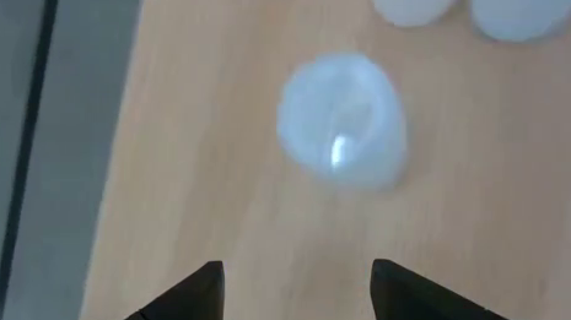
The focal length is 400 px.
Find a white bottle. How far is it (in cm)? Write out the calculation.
Position in the image: (410, 4)
Endpoints: (375, 6), (451, 6)
Span in the image = 451 - 375 = 76 px
Real span ~ 2.7 cm
Distance from the camera = focal length * real span / span in the image = 400 * 2.7 / 76 = 14.2 cm
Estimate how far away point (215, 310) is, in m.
0.091
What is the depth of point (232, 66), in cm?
17.7
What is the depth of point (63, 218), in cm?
140.0
